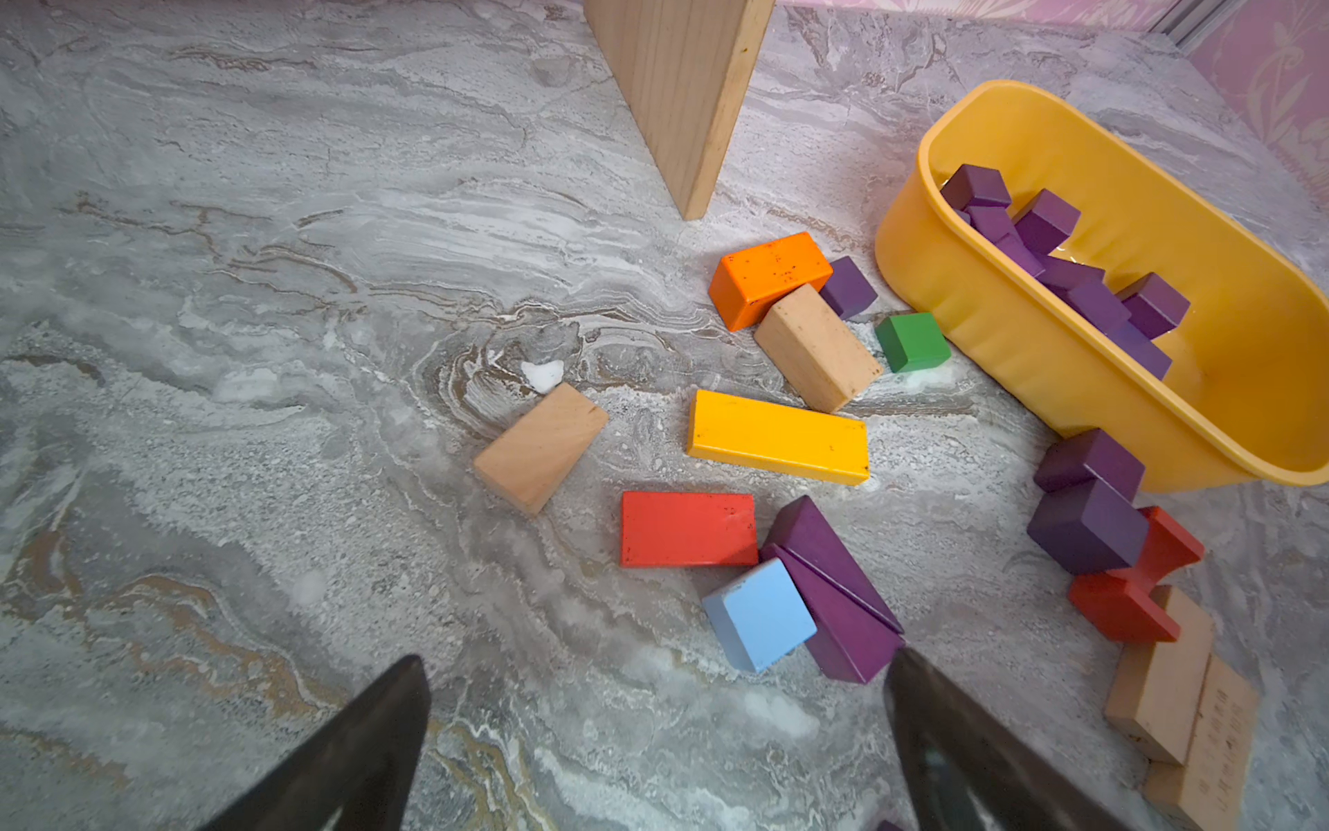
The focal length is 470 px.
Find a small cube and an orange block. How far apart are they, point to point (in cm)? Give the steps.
Small cube: at (758, 615), depth ≈ 18.1 cm
Orange block: at (763, 272), depth ≈ 25.0 cm
Offset across the image ≈ 14.4 cm
Depth offset = 25.0 − 18.1 = 6.9 cm
Total distance = √(offset across the image² + depth offset²) = √(14.4² + 6.9²) = 16.0 cm
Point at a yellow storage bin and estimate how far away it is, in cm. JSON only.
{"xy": [962, 281], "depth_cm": 25.4}
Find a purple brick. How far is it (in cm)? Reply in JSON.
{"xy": [1087, 526], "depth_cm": 22.4}
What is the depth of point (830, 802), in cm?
18.8
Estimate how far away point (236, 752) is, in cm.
16.2
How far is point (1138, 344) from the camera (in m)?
0.295
